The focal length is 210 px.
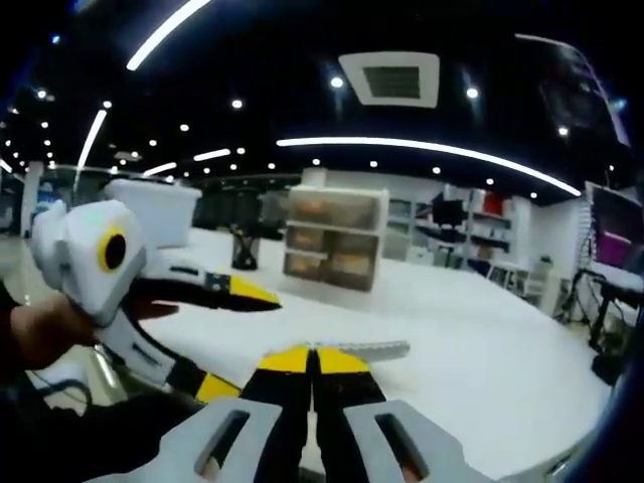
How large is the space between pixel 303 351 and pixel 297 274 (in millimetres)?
423

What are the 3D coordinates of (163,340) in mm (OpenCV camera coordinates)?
(-176, 106, 183)

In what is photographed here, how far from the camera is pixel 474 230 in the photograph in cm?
411.4

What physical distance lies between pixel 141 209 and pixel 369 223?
2.446 ft

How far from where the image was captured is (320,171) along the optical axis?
570.2 cm

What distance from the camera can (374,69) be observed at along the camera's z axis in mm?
1461

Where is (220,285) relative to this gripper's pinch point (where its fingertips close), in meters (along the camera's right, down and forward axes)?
(-0.089, -0.026, 0.032)

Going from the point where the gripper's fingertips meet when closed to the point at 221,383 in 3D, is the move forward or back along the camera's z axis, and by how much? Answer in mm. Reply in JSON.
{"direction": "back", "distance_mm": 20}

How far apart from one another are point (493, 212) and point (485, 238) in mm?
709

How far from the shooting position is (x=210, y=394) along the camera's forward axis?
3.92 inches

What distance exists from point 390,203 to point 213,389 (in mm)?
5478

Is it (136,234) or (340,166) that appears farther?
(340,166)

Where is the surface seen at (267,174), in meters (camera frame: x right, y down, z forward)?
(-1.355, -2.043, 5.538)

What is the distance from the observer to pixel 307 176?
579.0 cm

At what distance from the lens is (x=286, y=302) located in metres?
0.378

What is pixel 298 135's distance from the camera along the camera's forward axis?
4045 millimetres

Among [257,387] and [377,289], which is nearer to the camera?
[257,387]

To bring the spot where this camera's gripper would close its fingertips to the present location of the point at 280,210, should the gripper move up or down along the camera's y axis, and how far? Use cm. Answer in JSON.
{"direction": "up", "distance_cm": 13.0}

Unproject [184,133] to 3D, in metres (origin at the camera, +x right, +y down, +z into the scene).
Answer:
(-3.103, -2.721, 3.789)

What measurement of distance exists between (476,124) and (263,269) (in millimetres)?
3613

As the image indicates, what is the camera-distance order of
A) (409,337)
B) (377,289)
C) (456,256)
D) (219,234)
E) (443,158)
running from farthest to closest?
(456,256)
(443,158)
(219,234)
(377,289)
(409,337)

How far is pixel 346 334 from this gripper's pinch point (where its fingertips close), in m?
0.167

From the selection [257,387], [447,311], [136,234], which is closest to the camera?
[257,387]

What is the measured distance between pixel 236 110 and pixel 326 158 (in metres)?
2.857

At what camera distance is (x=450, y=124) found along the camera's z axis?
246.4 centimetres

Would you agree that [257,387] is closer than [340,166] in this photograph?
Yes

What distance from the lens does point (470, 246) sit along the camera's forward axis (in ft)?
13.677
